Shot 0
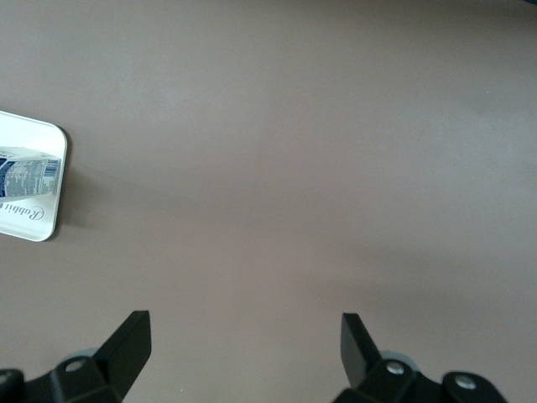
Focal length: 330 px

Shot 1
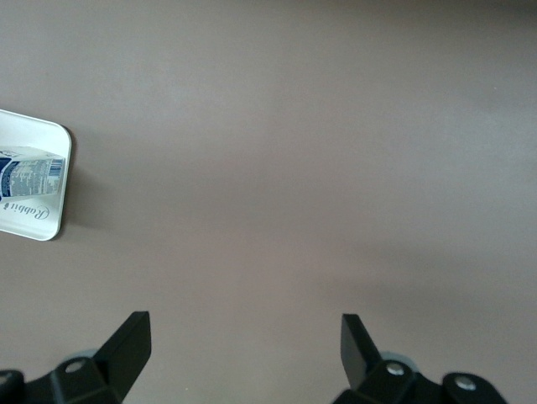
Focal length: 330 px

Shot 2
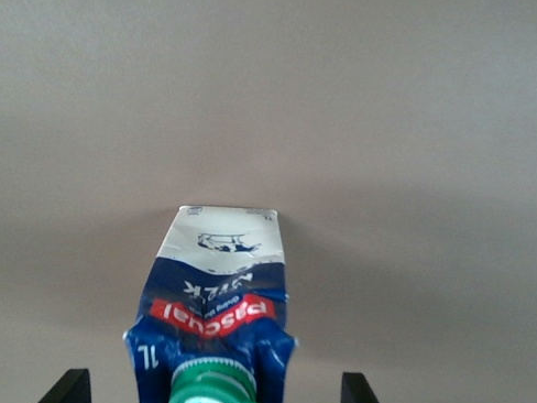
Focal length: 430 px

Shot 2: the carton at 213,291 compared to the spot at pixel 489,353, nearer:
the carton at 213,291
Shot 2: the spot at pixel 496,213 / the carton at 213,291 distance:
249 mm
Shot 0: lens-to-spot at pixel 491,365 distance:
607 mm
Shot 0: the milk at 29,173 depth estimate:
532 mm
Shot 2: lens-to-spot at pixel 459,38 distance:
305 mm
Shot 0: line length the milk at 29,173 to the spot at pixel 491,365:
892 mm
